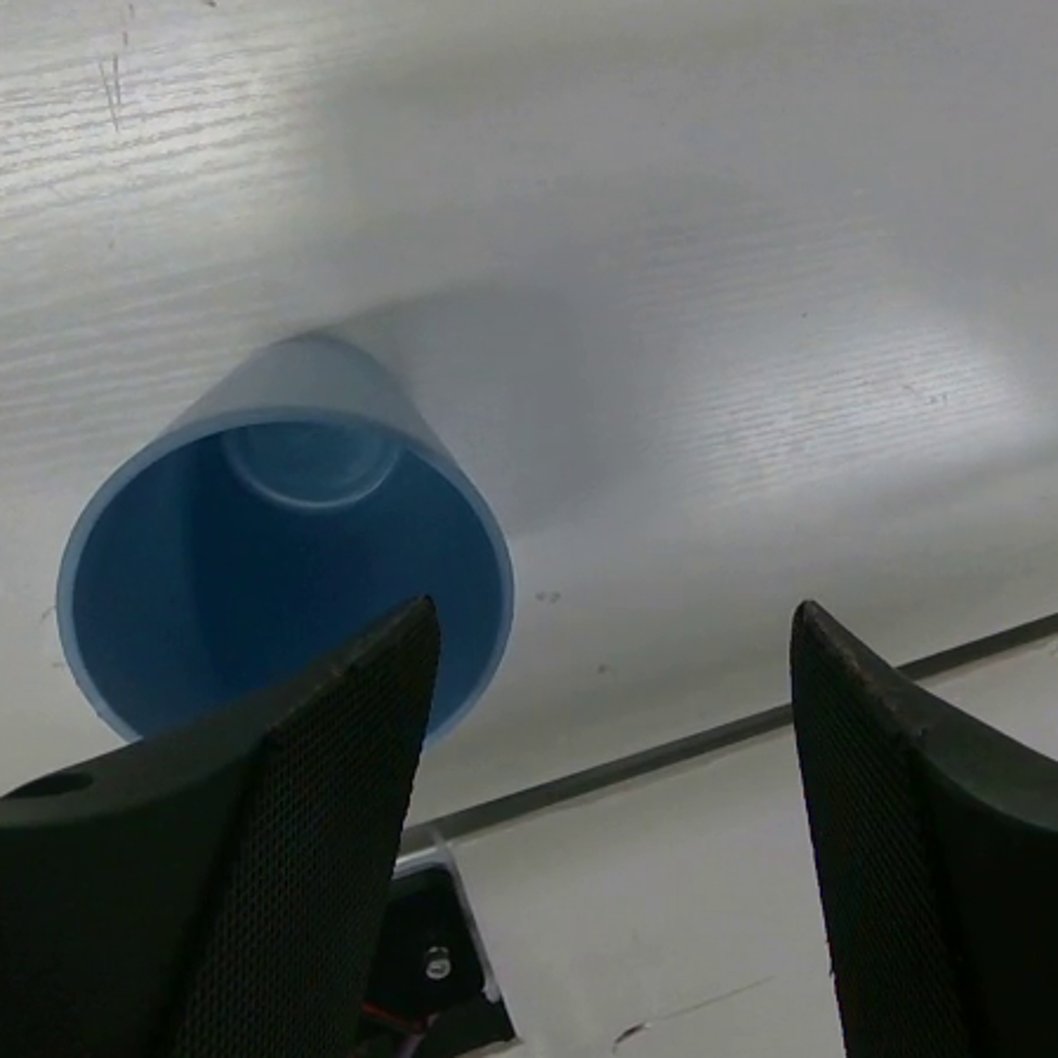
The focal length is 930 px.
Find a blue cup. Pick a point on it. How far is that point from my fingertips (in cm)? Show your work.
Where the fingertips would meet: pixel (607, 611), depth ~ 14.9 cm
Blue cup: pixel (298, 505), depth ~ 30.4 cm
Forward = object depth - fingertip depth = 30.4 - 14.9 = 15.5 cm
Right of the fingertips ~ -10.8 cm
Down from the fingertips ~ -1.8 cm
Distance = sqrt(forward**2 + right**2 + down**2) = sqrt(15.5**2 + (-10.8)**2 + (-1.8)**2) = 19.0 cm
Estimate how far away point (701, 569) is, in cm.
36.2
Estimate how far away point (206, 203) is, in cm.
26.6
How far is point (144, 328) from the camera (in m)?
0.273
